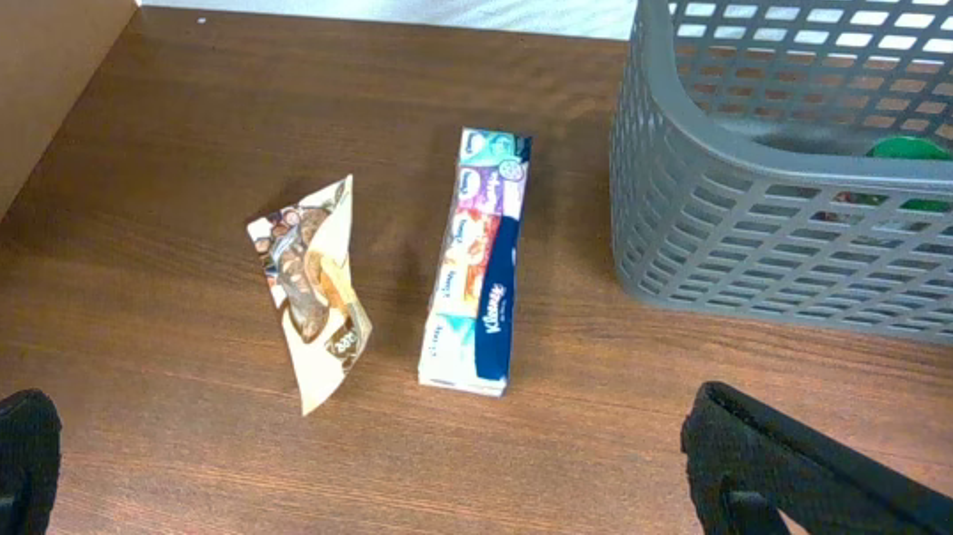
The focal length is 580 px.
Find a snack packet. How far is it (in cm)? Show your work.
Position in the image: (300, 236)
Edge pixels: (299, 202), (350, 370)
Size in pixels = √((350 − 299)² + (370 − 202)²) = 176 px
Physical size ≈ 17.2 cm
Depth = focal length × physical size ÷ size in pixels = 580 × 17.2 ÷ 176 = 56.7 cm
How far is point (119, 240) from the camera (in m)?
0.624
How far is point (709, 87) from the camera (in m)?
0.650
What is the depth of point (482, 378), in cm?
47.1
